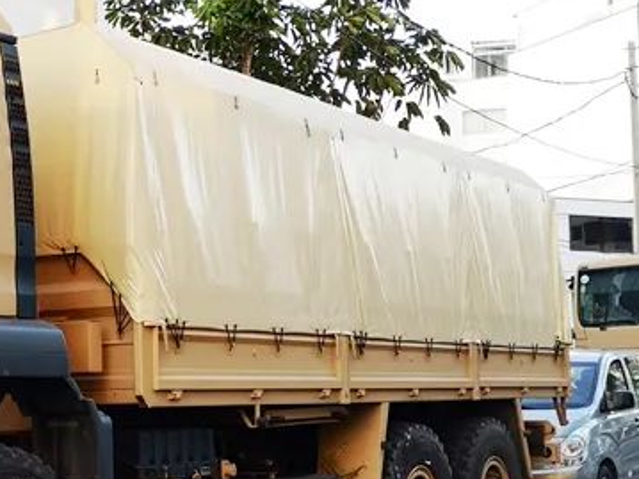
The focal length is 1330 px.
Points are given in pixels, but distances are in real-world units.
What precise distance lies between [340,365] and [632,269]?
10.7 meters

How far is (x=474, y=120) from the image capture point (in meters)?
57.0

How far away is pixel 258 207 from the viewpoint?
8.04m

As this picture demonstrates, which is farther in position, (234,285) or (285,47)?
(285,47)

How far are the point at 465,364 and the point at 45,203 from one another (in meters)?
4.36

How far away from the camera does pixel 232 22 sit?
13.7 metres

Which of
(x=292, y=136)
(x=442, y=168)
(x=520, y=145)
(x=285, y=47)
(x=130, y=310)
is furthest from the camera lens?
(x=520, y=145)

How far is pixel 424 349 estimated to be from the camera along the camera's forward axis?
9.70 metres

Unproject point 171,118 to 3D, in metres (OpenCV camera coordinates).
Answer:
(-0.81, -0.67, 7.28)

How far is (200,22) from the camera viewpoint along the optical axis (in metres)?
14.1

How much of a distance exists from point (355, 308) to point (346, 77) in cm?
615

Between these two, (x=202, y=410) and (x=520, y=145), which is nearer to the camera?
(x=202, y=410)

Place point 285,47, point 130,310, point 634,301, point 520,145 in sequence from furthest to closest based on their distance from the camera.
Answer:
point 520,145
point 634,301
point 285,47
point 130,310

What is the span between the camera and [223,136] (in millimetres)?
7778

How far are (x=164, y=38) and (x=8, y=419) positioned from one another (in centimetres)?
878

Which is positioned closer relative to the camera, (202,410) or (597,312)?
(202,410)

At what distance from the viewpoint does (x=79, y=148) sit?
23.0 ft

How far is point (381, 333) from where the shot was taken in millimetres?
9142

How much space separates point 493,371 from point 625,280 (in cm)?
805

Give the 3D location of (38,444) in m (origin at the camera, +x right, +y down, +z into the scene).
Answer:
(-1.41, 1.03, 6.55)

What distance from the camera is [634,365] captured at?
1502cm

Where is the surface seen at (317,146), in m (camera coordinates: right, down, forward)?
(-0.02, -0.61, 8.80)

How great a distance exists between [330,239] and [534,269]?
11.9 ft
